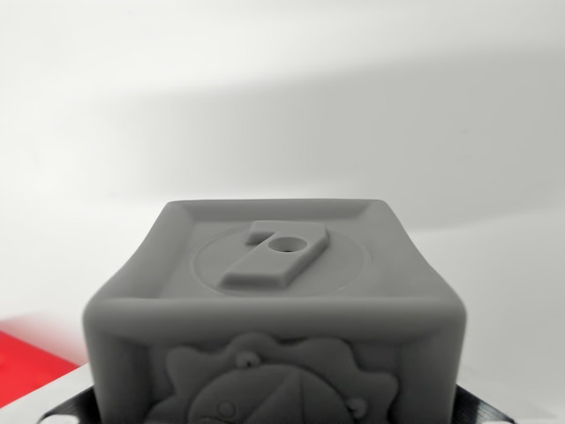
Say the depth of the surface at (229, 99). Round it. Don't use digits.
Nineteen centimetres
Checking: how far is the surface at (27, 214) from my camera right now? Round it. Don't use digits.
Twenty centimetres
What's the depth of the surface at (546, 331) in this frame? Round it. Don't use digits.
Twenty-two centimetres
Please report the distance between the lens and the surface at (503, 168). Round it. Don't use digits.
Twenty centimetres
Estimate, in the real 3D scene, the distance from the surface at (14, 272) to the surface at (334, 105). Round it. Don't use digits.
Seventeen centimetres
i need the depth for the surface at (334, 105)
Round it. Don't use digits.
Nineteen centimetres
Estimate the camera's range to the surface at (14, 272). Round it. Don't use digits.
Twenty-one centimetres
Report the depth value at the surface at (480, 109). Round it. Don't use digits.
Nineteen centimetres
